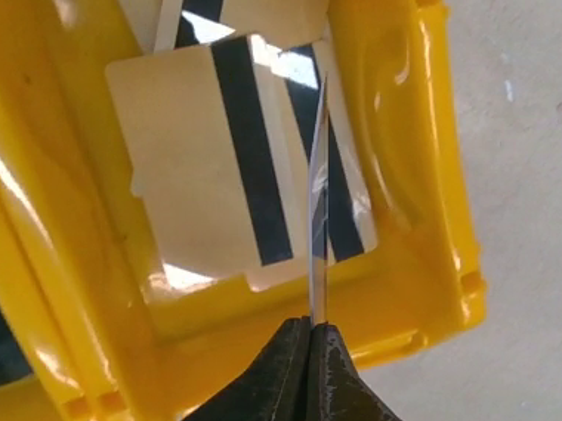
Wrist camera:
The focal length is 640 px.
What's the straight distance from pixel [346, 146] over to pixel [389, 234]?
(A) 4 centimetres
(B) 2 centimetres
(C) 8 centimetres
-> (A)
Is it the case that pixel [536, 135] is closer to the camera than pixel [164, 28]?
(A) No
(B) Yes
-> (A)
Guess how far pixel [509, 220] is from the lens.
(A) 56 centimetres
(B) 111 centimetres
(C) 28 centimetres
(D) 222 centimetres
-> (C)
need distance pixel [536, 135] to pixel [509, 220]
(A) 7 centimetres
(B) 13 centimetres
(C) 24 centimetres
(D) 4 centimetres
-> (D)
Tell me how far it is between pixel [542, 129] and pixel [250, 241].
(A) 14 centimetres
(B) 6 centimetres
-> (A)
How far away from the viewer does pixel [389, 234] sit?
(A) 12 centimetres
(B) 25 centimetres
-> (B)
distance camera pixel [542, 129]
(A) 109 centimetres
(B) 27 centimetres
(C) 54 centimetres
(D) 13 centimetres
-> (B)
